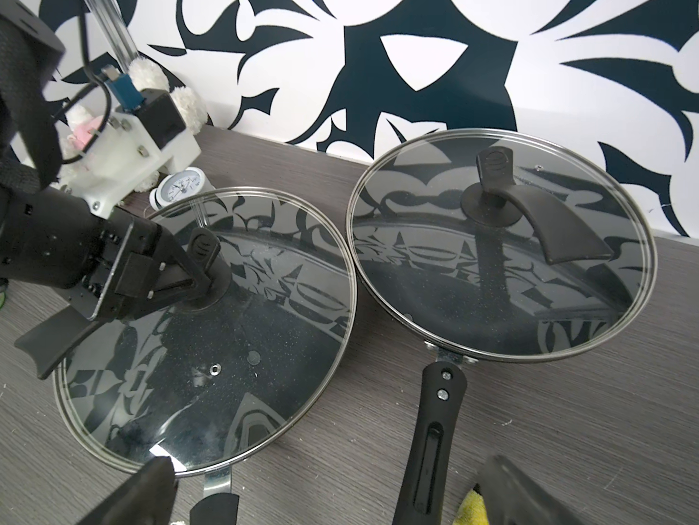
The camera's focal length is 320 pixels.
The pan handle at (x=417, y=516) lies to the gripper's right.
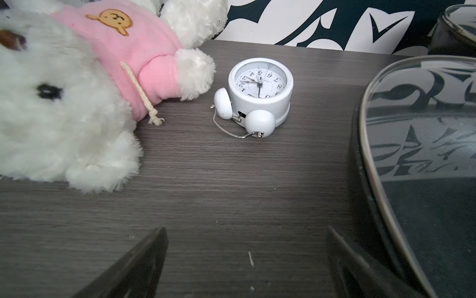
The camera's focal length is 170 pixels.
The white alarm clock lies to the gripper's right.
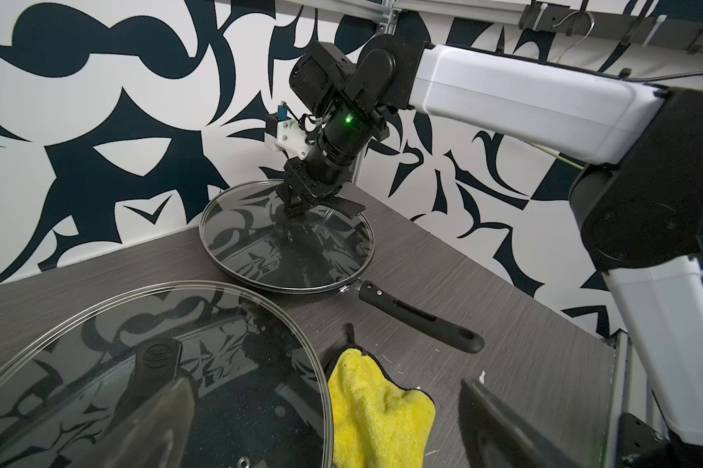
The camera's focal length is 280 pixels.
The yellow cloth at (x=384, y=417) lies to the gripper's right.
